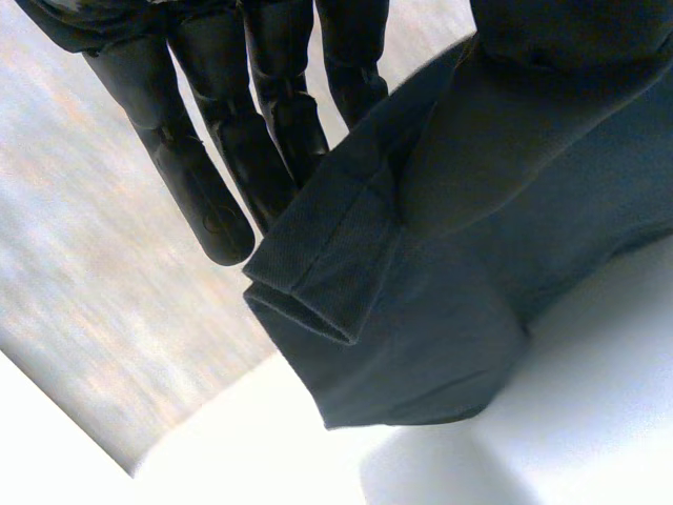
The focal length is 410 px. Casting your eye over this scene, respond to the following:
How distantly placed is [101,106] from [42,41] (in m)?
0.092

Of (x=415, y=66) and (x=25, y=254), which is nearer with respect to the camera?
(x=25, y=254)

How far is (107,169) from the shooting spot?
0.568 m

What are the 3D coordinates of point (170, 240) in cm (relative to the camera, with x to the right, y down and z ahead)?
(-25.2, -2.4, 62.3)

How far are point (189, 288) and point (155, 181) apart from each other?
173 mm

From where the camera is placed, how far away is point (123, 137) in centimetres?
56.5

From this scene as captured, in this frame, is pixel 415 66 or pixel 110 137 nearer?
pixel 110 137

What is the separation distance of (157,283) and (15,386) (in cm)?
21.6

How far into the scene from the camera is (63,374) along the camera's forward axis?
2.034 ft

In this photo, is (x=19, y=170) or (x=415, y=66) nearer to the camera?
(x=19, y=170)

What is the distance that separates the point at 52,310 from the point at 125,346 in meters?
0.114

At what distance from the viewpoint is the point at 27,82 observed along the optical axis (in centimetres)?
51.4

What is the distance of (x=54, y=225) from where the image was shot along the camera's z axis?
564mm

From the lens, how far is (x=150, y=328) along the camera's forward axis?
0.647 meters

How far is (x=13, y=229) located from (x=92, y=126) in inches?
6.88

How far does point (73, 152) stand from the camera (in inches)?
21.61

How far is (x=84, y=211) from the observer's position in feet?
1.878

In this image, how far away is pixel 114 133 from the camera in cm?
55.9

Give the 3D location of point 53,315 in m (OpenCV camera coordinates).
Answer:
(-0.413, 0.086, 0.595)

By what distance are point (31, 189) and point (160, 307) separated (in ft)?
0.774

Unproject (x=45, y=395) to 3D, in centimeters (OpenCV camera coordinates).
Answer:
(-40.7, 19.4, 57.0)
